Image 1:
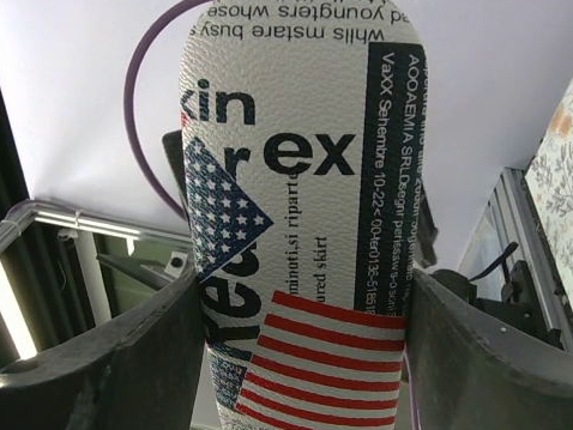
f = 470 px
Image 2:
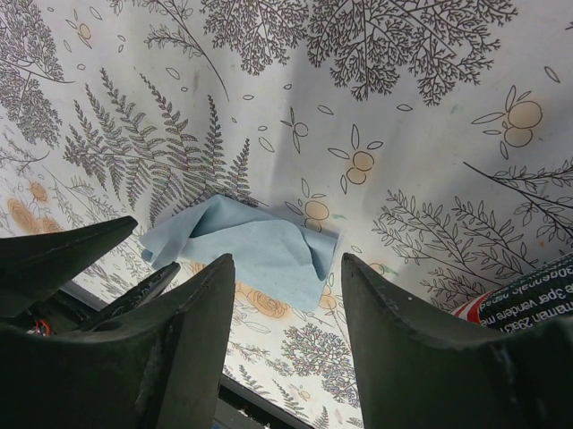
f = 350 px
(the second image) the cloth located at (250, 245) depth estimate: 201 mm
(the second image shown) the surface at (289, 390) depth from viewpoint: 270 mm
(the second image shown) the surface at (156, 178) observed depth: 217 mm
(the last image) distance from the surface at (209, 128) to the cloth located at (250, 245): 68 mm
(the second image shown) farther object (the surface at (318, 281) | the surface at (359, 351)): the surface at (318, 281)
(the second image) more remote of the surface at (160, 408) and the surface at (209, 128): the surface at (209, 128)
